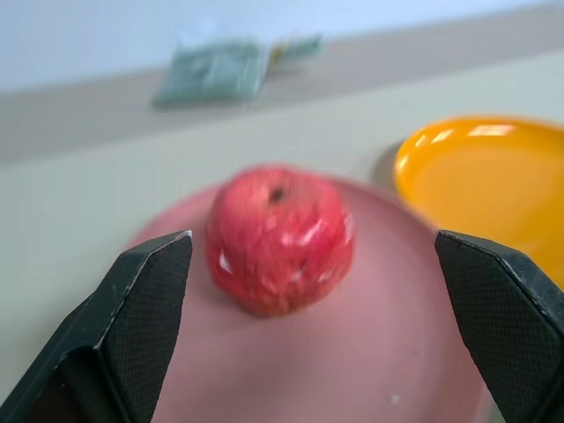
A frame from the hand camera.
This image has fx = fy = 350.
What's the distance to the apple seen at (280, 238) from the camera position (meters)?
0.165 meters
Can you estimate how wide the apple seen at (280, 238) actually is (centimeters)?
7.7 centimeters
